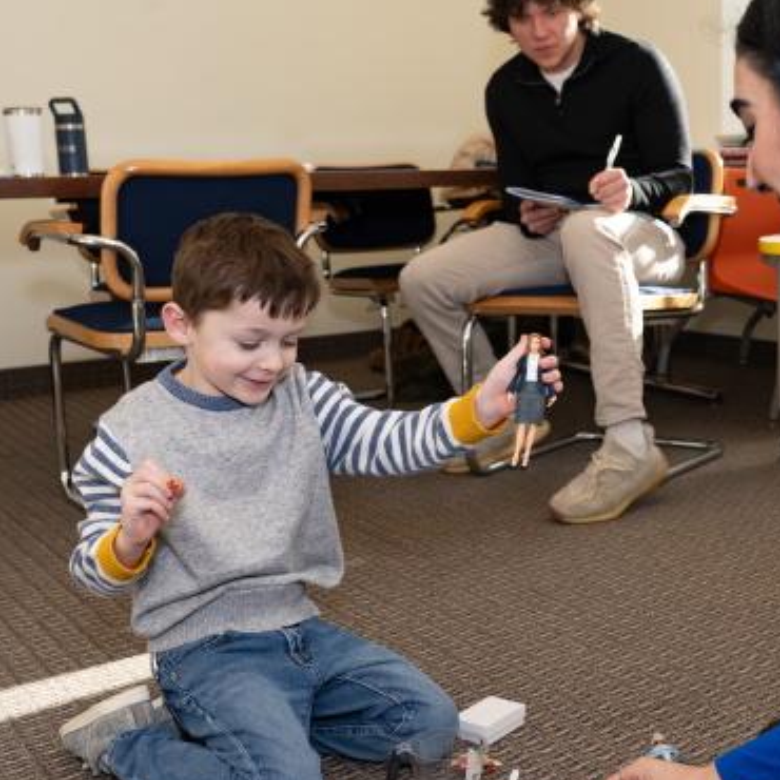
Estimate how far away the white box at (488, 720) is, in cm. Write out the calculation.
Edge pixels: (462, 739), (524, 703)
True size across the view ≈ 9.2 cm
Apparent size = √((524 - 462)² + (739 - 703)²) = 72 px
Focal length ≈ 1100 px
Distance from the camera = focal length · true size / apparent size = 1100 · 9.2 / 72 = 140.6 cm
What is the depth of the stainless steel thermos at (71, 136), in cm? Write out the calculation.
Edge pixels: (64, 97), (75, 175)
True size across the view ≈ 19.0 cm
Apparent size = √((75 - 64)² + (175 - 97)²) = 79 px
Distance from the camera = focal length · true size / apparent size = 1100 · 19.0 / 79 = 264.6 cm
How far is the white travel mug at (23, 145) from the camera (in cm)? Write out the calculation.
Edge pixels: (21, 107), (25, 176)
True size across the view ≈ 16.6 cm
Apparent size = √((25 - 21)² + (176 - 107)²) = 69 px
Distance from the camera = focal length · true size / apparent size = 1100 · 16.6 / 69 = 264.6 cm
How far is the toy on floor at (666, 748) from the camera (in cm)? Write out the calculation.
Edge pixels: (650, 749), (684, 762)
True size across the view ≈ 3.9 cm
Apparent size = √((684 - 650)² + (762 - 749)²) = 36 px
Distance from the camera = focal length · true size / apparent size = 1100 · 3.9 / 36 = 119.2 cm
